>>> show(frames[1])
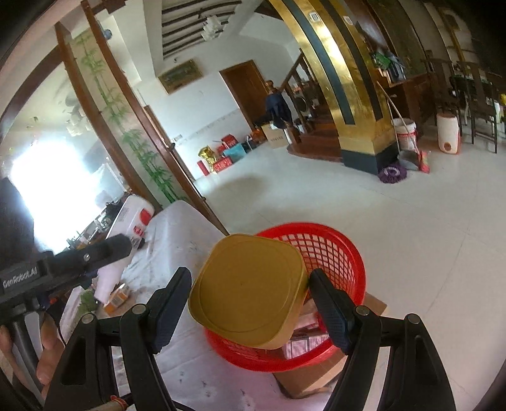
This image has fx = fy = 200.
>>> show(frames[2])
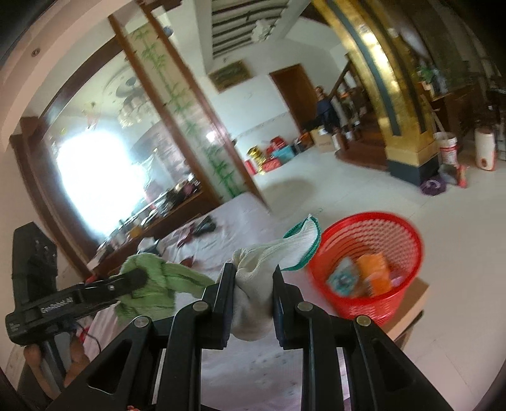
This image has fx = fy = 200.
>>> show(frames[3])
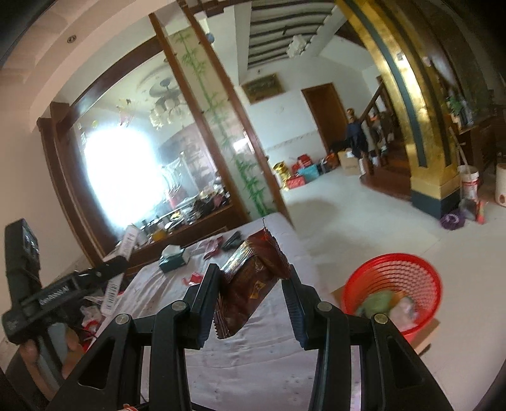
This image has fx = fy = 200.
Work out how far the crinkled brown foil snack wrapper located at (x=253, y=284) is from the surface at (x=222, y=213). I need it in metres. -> 1.12
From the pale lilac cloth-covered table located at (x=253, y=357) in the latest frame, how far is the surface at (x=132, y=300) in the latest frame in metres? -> 0.71
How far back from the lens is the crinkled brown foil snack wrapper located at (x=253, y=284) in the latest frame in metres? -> 0.11
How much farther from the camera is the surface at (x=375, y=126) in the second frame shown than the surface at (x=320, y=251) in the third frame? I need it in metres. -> 0.34
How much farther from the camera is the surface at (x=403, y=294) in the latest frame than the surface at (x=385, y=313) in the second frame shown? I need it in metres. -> 0.07
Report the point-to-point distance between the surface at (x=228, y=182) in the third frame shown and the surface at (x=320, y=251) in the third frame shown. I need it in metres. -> 1.19
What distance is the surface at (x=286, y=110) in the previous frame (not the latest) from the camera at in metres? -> 4.27
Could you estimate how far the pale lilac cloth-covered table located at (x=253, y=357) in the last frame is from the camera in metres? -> 0.31
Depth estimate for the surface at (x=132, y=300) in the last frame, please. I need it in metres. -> 0.73
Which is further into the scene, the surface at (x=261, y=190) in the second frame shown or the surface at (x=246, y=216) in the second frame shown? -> surface at (x=261, y=190) in the second frame shown
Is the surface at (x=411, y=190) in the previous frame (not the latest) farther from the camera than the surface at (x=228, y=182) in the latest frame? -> Yes.
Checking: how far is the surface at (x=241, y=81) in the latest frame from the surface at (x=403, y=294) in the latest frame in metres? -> 5.00
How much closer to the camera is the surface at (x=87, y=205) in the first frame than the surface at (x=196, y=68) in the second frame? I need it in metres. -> 1.31
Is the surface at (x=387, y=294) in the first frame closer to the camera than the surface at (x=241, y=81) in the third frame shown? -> Yes.
